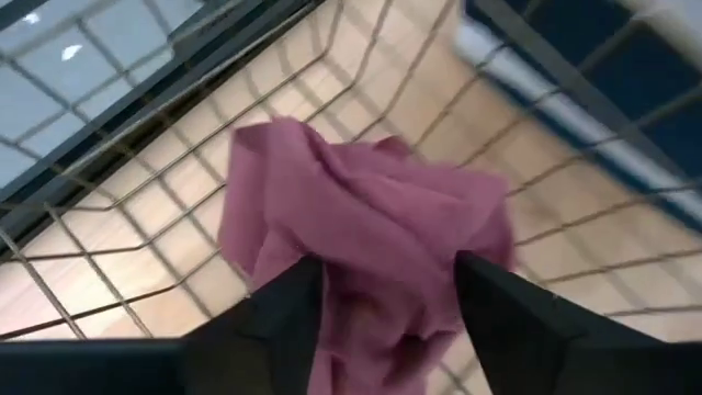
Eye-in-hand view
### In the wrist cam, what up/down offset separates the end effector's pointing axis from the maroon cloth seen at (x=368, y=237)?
Approximately 0.013 m up.

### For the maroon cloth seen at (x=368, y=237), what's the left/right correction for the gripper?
Approximately 0.006 m to the left.

